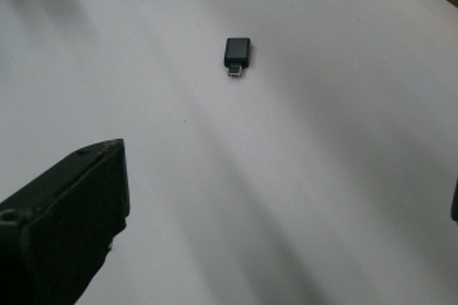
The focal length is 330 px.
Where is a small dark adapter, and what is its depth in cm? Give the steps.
Location: (237, 49)
Endpoints: (237, 38), (237, 77)
Size in pixels = 77 - 38 = 39 px
Real size ~ 2.4 cm
Depth = focal length * real size / size in pixels = 330 * 2.4 / 39 = 20.3 cm
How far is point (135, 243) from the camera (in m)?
0.155
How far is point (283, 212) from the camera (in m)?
0.157
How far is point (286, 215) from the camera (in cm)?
15.6
